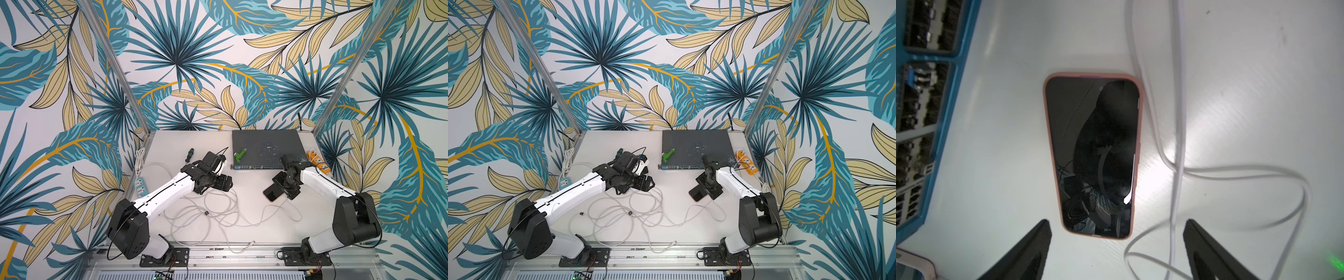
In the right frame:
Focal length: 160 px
### Ignore everything else; how wide is the phone at (1092, 154) in inches? No need to be exact. Return JSON.
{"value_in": 3}

### What would a ruler say the phone at (1092, 154) is, lengthwise in inches? No need to be exact. Return JSON.
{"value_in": 6}

